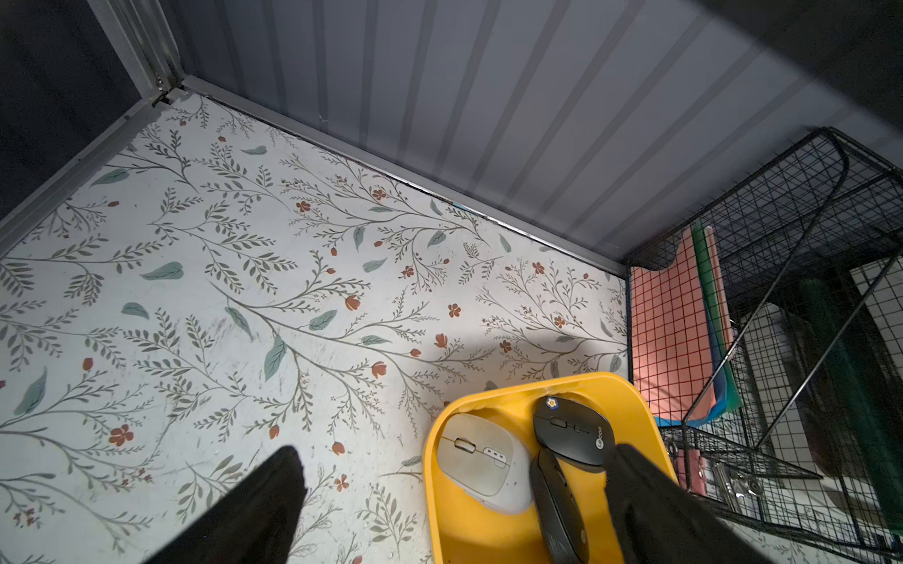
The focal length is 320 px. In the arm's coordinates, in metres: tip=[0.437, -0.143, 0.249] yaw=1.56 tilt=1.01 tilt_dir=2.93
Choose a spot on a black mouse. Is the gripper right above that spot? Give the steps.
Black mouse: pixel (572, 429)
Spot straight below the gripper: (373, 468)
Offset right in the image ≈ 0.194 m
Offset up in the image ≈ 0.033 m
Image right, in the arm's axes = (cos(yaw), sin(yaw)) = (cos(1.56), sin(1.56)) = (0.011, 1.000)
Image up, in the arm's axes = (-sin(yaw), cos(yaw)) = (-1.000, 0.011)
Move = offset right × image right + offset up × image up = 0.194 × (0.011, 1.000) + 0.033 × (-1.000, 0.011) = (-0.031, 0.194) m
Target = tip + move = (0.437, -0.143) + (-0.031, 0.194) = (0.406, 0.051) m
Length of the move = √((-0.031)² + 0.194²) = 0.196 m
Lined up (within 0.02 m)? 0.196 ≥ 0.02, so no
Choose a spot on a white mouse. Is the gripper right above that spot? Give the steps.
White mouse: pixel (484, 459)
Spot straight below the gripper: (373, 468)
Offset right in the image ≈ 0.092 m
Offset up in the image ≈ 0.006 m
Image right, in the arm's axes = (cos(yaw), sin(yaw)) = (cos(1.56), sin(1.56)) = (0.011, 1.000)
Image up, in the arm's axes = (-sin(yaw), cos(yaw)) = (-1.000, 0.011)
Move = offset right × image right + offset up × image up = 0.092 × (0.011, 1.000) + 0.006 × (-1.000, 0.011) = (-0.005, 0.092) m
Target = tip + move = (0.437, -0.143) + (-0.005, 0.092) = (0.432, -0.051) m
Length of the move = √((-0.005)² + 0.092²) = 0.092 m
Lined up (within 0.02 m)? 0.092 ≥ 0.02, so no
